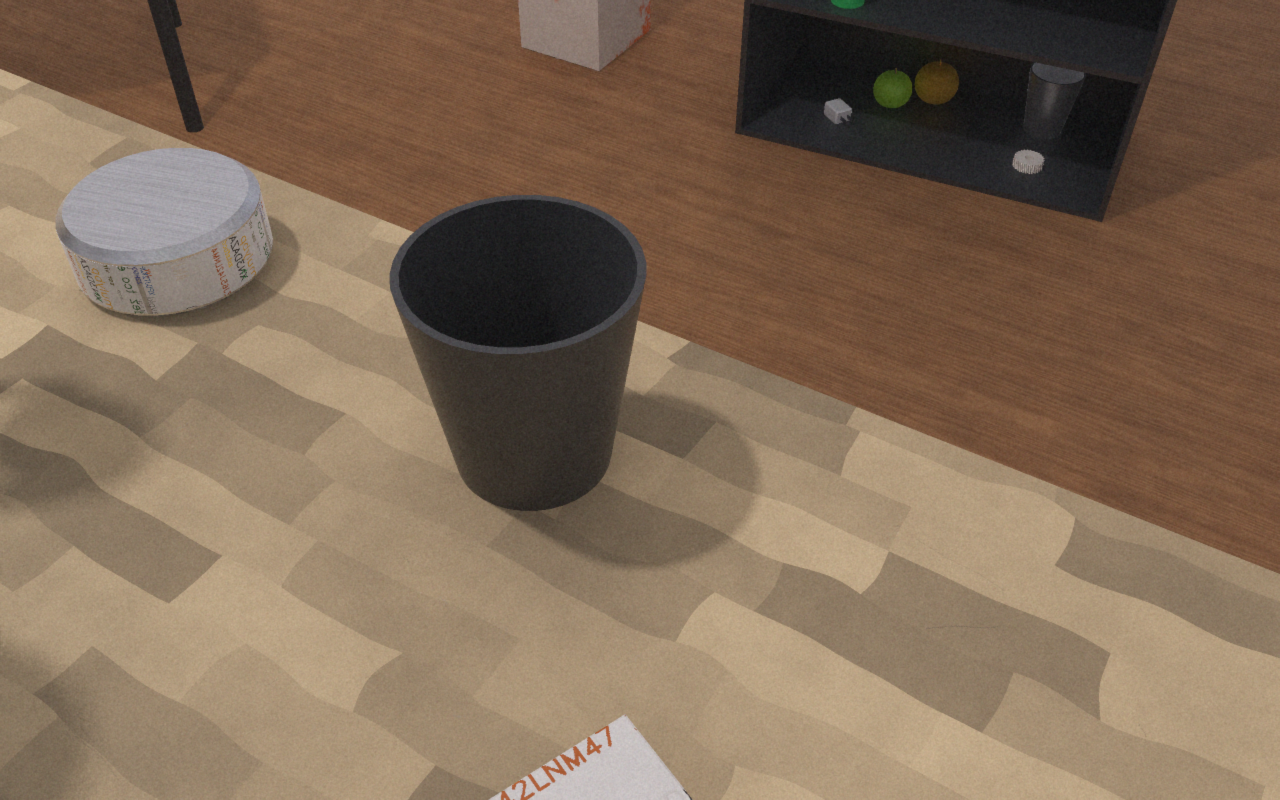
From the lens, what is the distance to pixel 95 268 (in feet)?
1.600

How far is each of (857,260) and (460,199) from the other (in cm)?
60.0

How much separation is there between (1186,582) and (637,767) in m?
0.207

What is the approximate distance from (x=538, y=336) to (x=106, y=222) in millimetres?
197

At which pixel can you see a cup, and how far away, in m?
(523,296), 0.441 m

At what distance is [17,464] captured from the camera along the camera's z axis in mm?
446

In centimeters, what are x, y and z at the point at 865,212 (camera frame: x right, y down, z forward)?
(33.8, -28.1, 177.4)

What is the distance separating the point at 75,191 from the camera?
512 millimetres

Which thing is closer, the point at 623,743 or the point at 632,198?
the point at 623,743

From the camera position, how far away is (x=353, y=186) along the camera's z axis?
1.816 metres

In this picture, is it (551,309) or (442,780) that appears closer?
(442,780)

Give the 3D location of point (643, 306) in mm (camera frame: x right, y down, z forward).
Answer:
(5, -127, 1615)

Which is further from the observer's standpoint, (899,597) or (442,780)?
(899,597)

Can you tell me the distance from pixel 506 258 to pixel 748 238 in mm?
1326

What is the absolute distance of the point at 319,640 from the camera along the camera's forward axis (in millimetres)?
390

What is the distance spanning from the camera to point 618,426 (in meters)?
0.461

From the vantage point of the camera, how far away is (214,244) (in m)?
0.492

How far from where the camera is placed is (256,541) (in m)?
0.420
